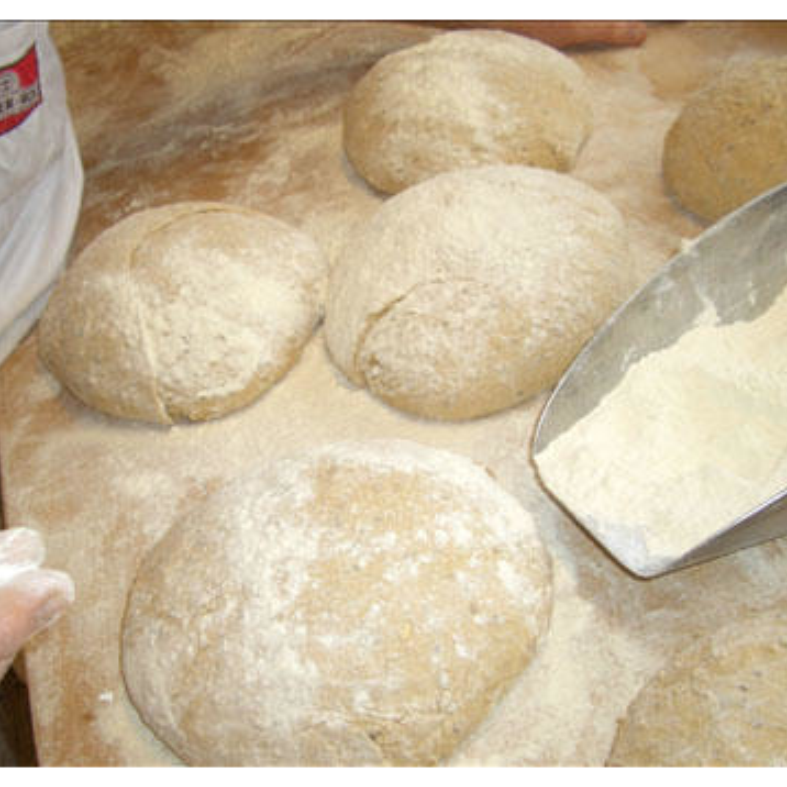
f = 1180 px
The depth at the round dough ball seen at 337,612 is 58.1 centimetres.
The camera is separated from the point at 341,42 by 104.0 centimetres.
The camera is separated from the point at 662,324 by 69.0 centimetres.
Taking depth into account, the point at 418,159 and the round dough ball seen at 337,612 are 38.9 centimetres apart.
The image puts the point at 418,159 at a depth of 85.1 centimetres.
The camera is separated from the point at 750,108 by 80.1 centimetres.
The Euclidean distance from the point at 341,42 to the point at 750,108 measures 39.0 centimetres.
